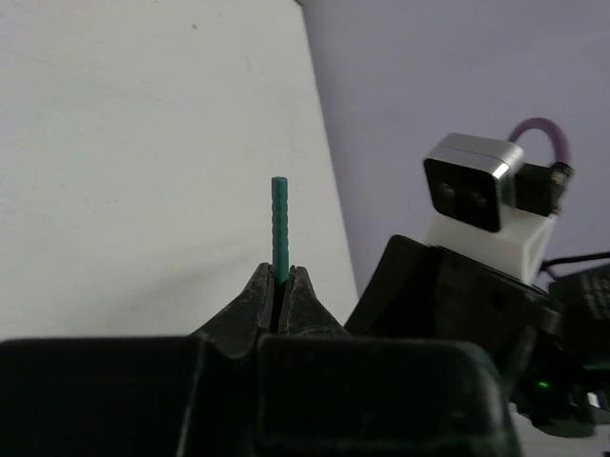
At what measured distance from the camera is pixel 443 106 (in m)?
0.73

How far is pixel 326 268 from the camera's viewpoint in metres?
0.65

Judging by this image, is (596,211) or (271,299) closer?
(271,299)

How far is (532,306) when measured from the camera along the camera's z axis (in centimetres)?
15.9

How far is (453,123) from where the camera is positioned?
73.0 cm

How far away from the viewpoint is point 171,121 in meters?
0.35

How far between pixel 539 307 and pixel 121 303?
0.26 meters

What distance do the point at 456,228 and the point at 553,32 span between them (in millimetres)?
676

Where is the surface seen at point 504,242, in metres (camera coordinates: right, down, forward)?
(0.102, 0.005, 0.182)

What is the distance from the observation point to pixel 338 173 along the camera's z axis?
831mm

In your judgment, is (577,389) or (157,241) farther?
(157,241)

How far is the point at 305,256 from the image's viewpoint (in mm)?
577

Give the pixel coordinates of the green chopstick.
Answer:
(279, 228)

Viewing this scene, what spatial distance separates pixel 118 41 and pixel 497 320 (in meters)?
0.34

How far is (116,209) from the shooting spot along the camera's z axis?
0.932ft

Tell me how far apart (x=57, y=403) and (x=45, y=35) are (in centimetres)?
30.9

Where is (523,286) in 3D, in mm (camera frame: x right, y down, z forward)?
(102, 24, 168)

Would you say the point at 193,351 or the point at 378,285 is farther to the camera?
the point at 378,285
